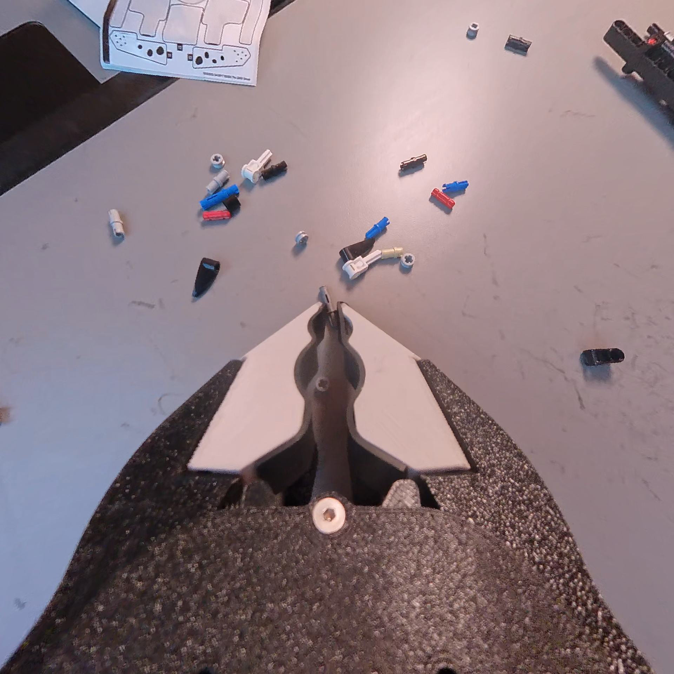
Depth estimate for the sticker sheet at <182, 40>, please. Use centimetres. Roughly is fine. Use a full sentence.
The sticker sheet at <182, 40> lies at roughly 19 centimetres from the camera.
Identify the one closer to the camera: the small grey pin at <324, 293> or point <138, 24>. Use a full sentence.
The nearer to the camera, of the small grey pin at <324, 293> and point <138, 24>, is the small grey pin at <324, 293>.
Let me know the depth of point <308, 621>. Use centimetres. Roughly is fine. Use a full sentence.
In camera coordinates, point <308, 621> has a depth of 4 centimetres.
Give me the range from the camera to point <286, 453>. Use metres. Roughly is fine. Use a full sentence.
Seen from the camera, point <286, 453> lies at a depth of 0.07 metres.
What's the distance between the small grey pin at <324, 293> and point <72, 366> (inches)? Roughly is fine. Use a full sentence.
The direct distance between the small grey pin at <324, 293> and point <72, 366> works out to 5 inches.
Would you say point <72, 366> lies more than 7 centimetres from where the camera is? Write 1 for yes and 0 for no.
1
